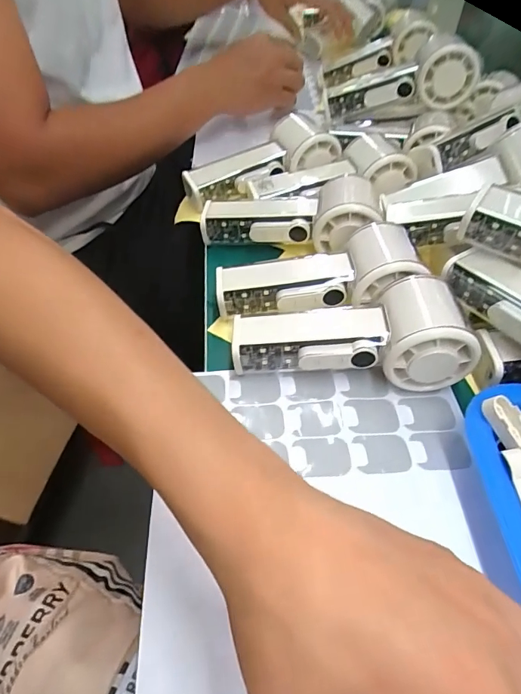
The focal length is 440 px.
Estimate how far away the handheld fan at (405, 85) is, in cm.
46.1
